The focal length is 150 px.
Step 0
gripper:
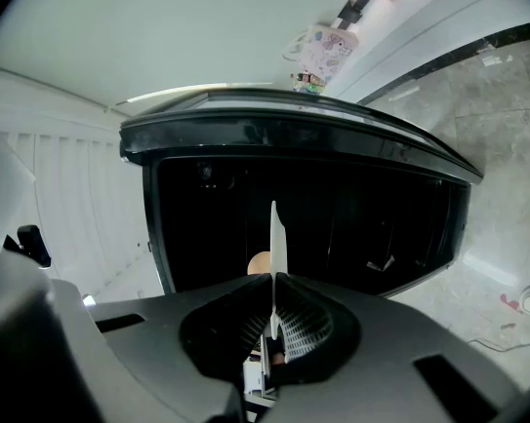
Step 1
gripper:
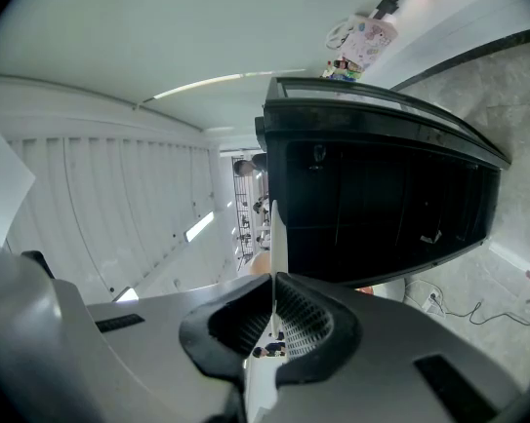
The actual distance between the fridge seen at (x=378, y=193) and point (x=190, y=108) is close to 92.8 in.
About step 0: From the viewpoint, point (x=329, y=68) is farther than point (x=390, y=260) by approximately 8.7 in.
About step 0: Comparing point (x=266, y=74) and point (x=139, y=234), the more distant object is point (x=139, y=234).
